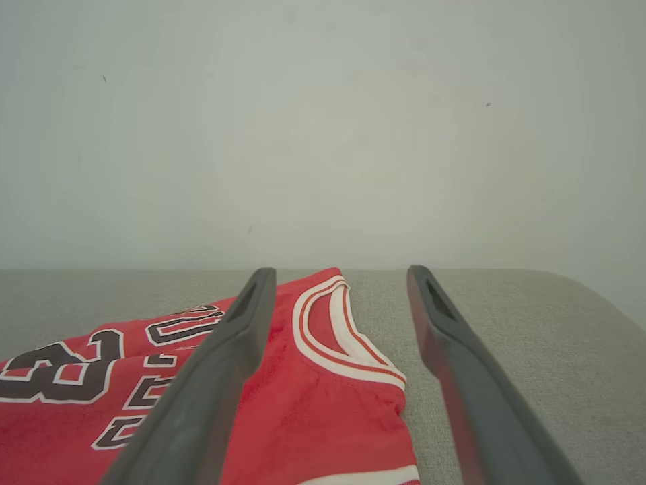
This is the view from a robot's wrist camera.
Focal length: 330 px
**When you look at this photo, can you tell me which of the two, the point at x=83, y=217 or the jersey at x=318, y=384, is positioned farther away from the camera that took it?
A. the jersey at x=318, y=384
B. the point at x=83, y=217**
B

